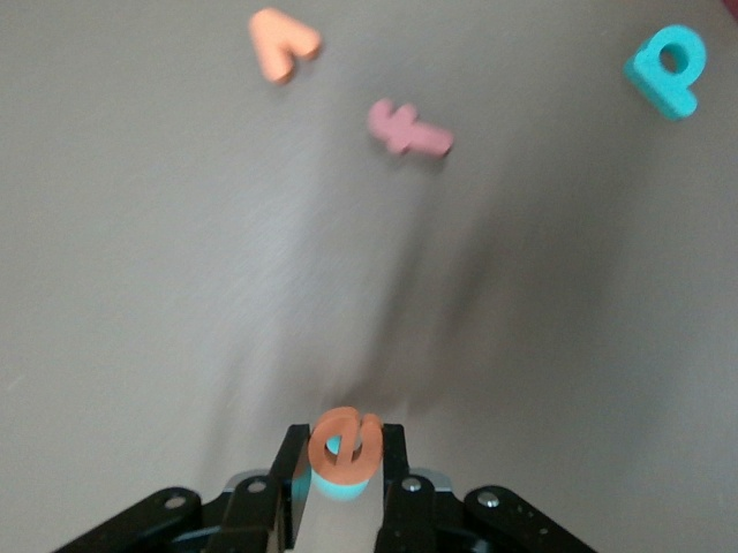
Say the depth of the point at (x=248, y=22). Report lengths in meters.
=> 0.175 meters, roughly.
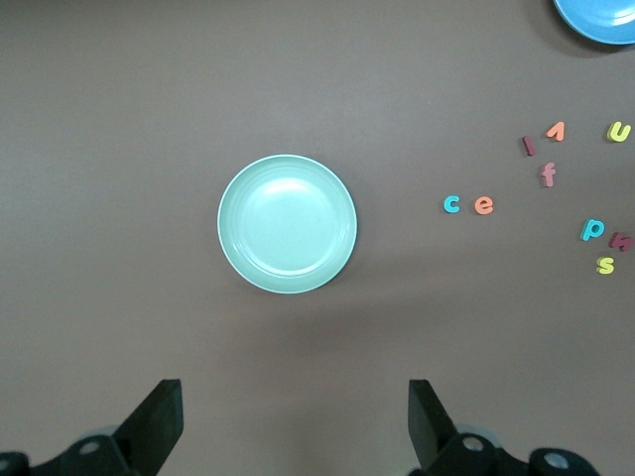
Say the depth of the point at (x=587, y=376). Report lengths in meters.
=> 0.582 meters, roughly.
